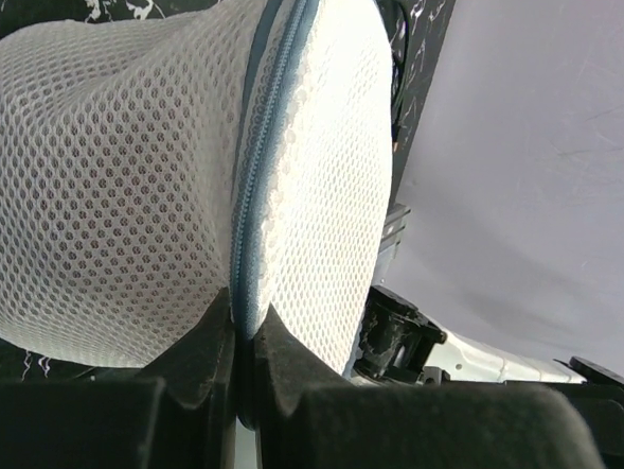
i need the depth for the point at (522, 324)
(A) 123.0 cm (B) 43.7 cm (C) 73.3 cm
C
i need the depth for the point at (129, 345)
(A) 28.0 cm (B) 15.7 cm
B
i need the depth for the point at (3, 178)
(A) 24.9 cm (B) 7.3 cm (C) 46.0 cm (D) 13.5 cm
D
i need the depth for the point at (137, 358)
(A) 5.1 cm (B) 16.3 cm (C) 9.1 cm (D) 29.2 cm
B
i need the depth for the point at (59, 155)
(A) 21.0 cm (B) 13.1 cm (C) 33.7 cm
B
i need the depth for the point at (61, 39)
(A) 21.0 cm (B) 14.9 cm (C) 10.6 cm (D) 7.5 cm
B
